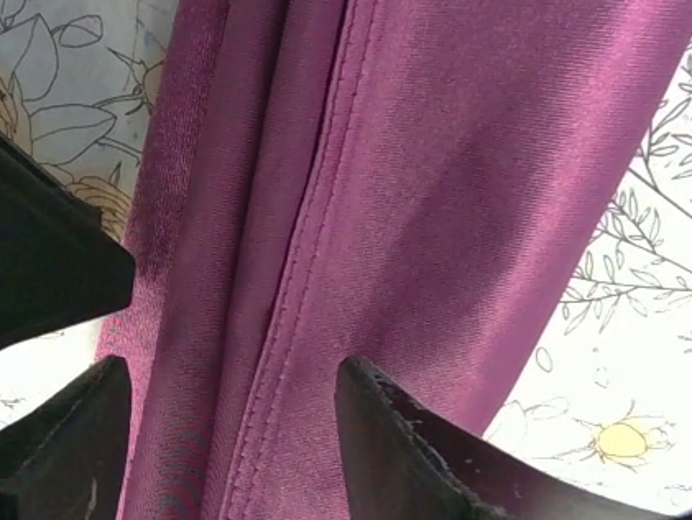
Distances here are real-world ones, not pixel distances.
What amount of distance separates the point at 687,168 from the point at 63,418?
13.8 cm

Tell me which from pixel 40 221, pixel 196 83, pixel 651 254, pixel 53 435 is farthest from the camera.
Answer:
pixel 651 254

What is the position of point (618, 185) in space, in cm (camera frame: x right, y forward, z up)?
(5.4, 15.4, 1.5)

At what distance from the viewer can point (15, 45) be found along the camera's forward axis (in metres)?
0.14

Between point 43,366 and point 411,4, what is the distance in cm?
12.0

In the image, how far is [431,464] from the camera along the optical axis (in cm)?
8.9

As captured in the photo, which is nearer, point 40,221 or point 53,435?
point 53,435

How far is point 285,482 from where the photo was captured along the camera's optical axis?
0.16m

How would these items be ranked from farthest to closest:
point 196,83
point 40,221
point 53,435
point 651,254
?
point 651,254, point 196,83, point 40,221, point 53,435

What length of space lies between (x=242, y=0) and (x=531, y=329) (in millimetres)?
89

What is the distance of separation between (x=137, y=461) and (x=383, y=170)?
8.5 cm

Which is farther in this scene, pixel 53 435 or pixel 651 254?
pixel 651 254

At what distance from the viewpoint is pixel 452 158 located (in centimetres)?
14.2

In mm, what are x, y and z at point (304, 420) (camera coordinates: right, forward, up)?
(-9, 153, -35)

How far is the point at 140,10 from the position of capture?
0.14 metres

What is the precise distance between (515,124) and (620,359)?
0.241ft

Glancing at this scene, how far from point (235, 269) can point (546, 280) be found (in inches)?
2.49

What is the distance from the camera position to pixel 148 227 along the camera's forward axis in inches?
5.71

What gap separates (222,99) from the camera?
134mm

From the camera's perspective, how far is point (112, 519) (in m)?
0.12

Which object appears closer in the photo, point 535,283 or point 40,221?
point 40,221

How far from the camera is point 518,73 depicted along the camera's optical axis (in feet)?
0.45

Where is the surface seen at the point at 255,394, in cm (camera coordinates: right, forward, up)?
(-1.9, 14.7, -2.8)
